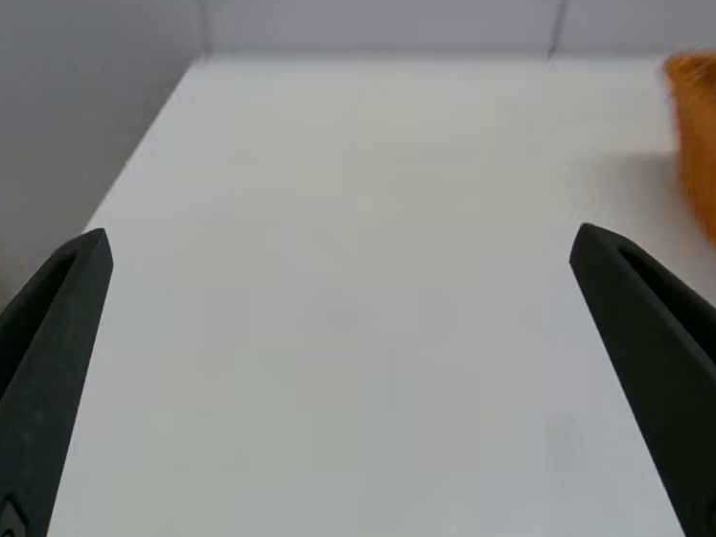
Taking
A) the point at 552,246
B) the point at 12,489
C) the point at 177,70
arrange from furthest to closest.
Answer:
the point at 177,70 > the point at 552,246 > the point at 12,489

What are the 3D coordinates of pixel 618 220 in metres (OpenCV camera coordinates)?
(0.202, -0.038, 0.500)

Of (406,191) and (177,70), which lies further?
(177,70)

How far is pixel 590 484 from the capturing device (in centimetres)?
33.2

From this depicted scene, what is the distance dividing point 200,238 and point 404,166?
0.192 metres

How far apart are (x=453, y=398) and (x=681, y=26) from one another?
1.818ft

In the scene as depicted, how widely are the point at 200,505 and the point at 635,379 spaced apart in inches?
10.30

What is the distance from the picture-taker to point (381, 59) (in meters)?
0.712

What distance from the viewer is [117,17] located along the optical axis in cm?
68.9

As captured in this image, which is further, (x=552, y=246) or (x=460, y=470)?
(x=552, y=246)

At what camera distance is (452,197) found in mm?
519

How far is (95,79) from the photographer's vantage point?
739 mm

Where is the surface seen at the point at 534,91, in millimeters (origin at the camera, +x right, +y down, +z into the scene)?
(181, -183, 660)

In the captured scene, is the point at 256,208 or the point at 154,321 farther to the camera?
the point at 256,208

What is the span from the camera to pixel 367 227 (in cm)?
48.6

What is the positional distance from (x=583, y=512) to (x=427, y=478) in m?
0.078

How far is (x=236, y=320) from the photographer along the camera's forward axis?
0.408 metres

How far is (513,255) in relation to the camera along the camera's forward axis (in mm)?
465

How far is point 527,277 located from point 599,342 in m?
0.069

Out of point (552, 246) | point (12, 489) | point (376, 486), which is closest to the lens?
point (12, 489)

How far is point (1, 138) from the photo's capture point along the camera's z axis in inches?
31.40

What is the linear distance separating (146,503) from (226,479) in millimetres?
43

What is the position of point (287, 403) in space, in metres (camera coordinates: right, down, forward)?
(-0.043, 0.080, 0.362)
